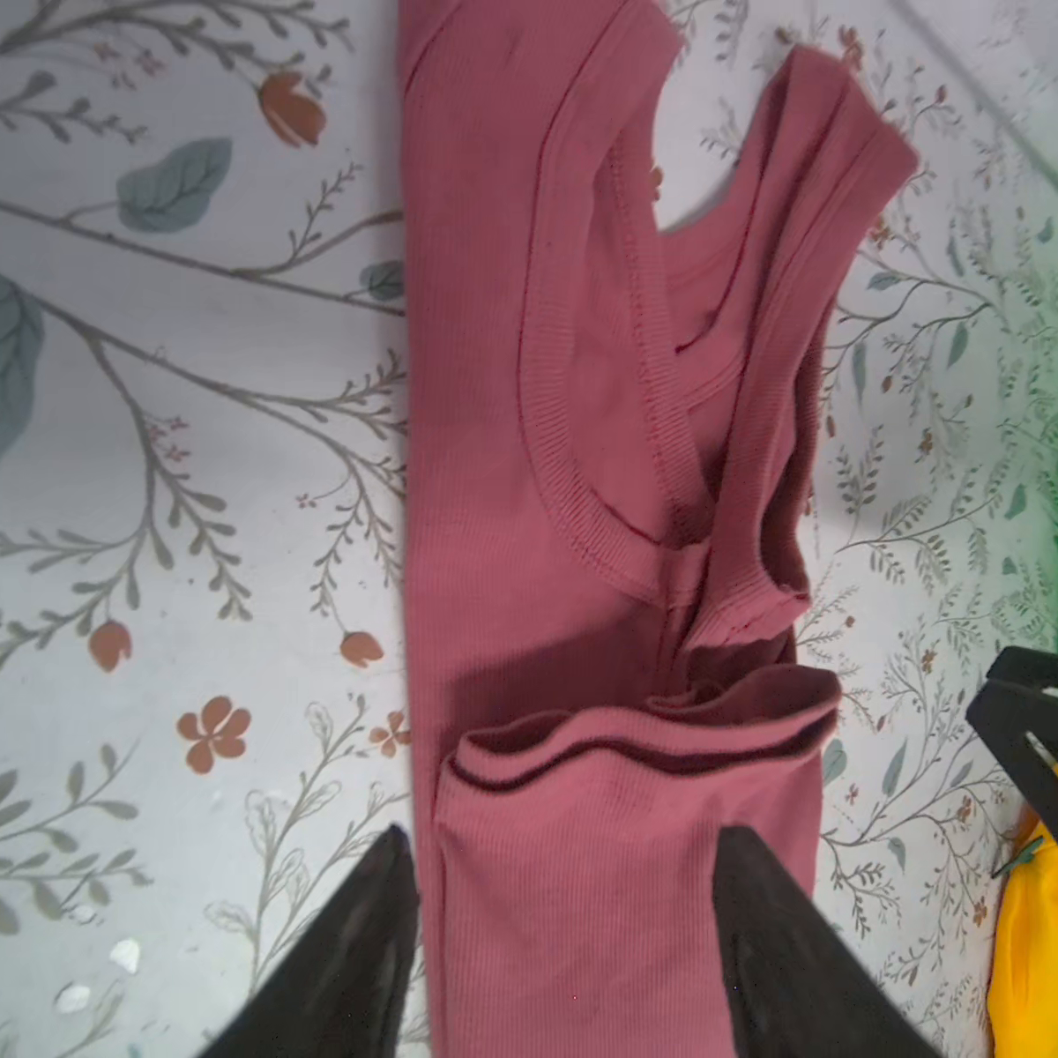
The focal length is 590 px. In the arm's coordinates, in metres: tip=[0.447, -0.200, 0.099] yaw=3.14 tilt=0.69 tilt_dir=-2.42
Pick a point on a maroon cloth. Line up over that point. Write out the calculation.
Maroon cloth: at (620, 714)
Spot straight below the gripper: (430, 709)
Error right in the image ~ 0.052 m
Error up in the image ~ -0.007 m
Image right, in the arm's axes = (cos(yaw), sin(yaw)) = (cos(3.14), sin(3.14)) = (-1.000, 0.002)
Image up, in the arm's axes = (-sin(yaw), cos(yaw)) = (-0.002, -1.000)
Move = error right * image right + error up * image up = 0.052 * (-1.000, 0.002) + (-0.007) * (-0.002, -1.000) = (-0.052, 0.007) m
Target = tip + move = (0.447, -0.200) + (-0.052, 0.007) = (0.395, -0.193) m
Length of the move = sqrt((-0.052)**2 + 0.007**2) = 0.052 m
Lined up before moving (within 0.02 m)? 0.052 >= 0.02, so no
